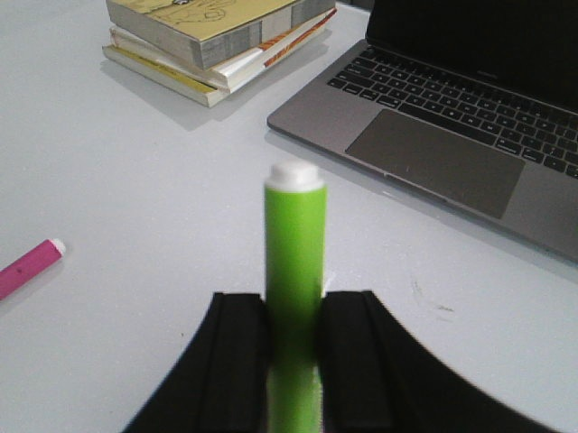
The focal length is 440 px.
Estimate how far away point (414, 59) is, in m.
0.506
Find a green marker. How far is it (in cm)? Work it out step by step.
Pixel: (295, 193)
Edges: (265, 296), (321, 296)
Size in the image = 321 - 265 = 56 px
Actual size ≈ 1.3 cm
Distance = focal length × actual size / size in the image = 440 × 1.3 / 56 = 10.2 cm
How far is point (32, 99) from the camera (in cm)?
43.5
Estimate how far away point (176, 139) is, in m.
0.405
